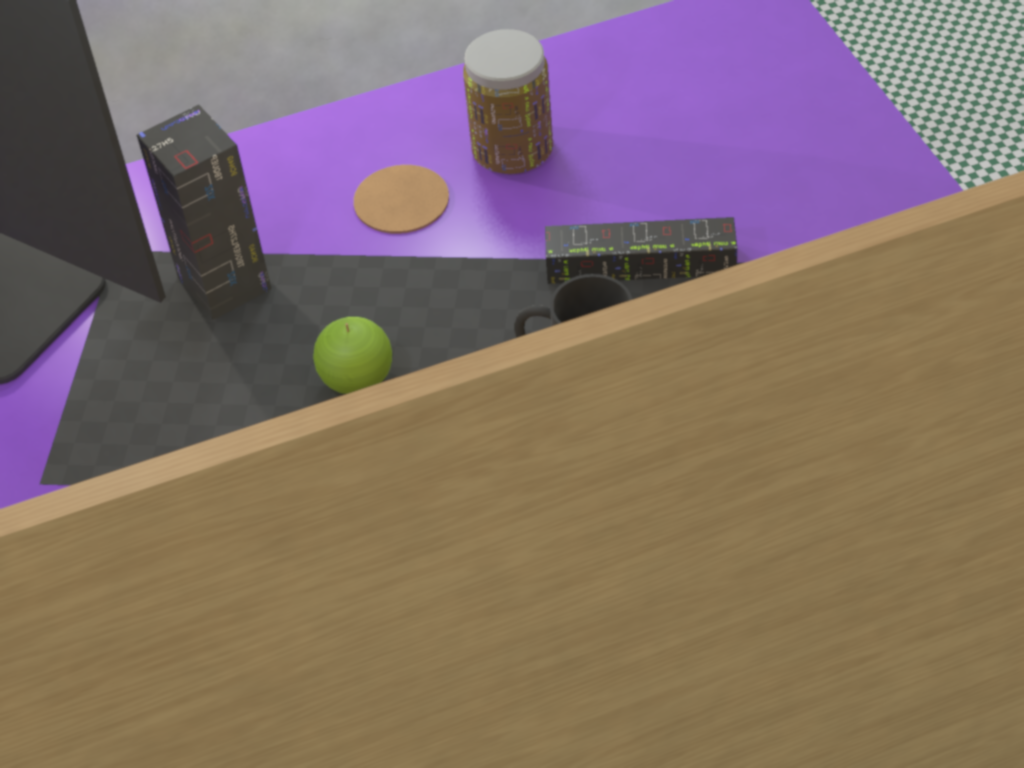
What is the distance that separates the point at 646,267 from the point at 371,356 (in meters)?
0.293

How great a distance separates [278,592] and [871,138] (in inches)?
38.75

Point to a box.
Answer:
[641,249]

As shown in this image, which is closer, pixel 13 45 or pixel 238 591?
pixel 238 591

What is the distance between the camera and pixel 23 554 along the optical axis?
1.085 m

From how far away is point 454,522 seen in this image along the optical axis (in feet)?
3.988

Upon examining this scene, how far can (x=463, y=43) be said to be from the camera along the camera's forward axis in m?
2.299

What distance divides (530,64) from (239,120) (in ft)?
1.756

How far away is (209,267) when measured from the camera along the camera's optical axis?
1.782 metres

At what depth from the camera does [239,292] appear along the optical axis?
182.7 cm

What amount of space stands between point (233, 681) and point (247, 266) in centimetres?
64.6

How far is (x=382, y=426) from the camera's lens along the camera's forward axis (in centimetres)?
112.1

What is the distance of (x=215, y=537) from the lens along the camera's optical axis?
1.137m

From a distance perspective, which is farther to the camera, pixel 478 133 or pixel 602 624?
pixel 478 133

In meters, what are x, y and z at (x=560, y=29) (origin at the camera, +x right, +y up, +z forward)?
(0.061, 0.445, 2.341)

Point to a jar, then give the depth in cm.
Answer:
(508,101), 185.5 cm

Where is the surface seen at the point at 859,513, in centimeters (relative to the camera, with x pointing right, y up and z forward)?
(25.9, -9.7, 139.2)

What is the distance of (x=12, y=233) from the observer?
1728 millimetres

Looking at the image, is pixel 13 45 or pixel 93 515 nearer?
pixel 93 515
